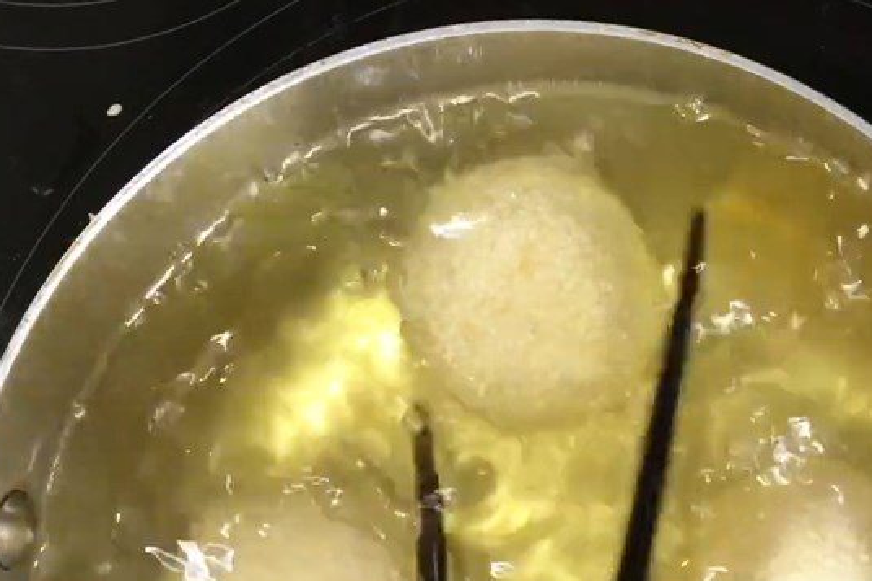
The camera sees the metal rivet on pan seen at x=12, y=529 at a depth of 0.356 meters.
